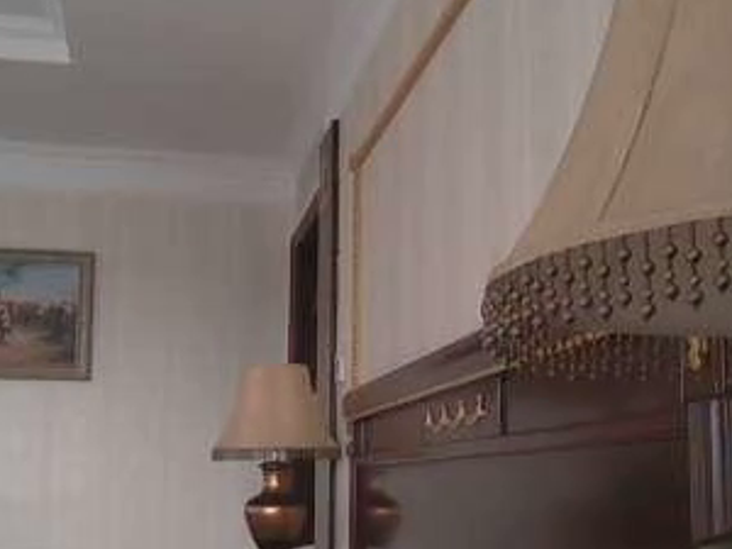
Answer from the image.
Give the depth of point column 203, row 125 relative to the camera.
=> Roughly 433.0 cm.
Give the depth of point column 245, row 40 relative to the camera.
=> Roughly 355.6 cm.
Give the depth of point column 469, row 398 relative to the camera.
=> Roughly 180.8 cm.
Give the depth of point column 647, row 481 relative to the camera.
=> Roughly 114.3 cm.
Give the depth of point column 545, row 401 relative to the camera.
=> Roughly 146.6 cm.
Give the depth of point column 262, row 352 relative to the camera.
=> Roughly 456.2 cm.
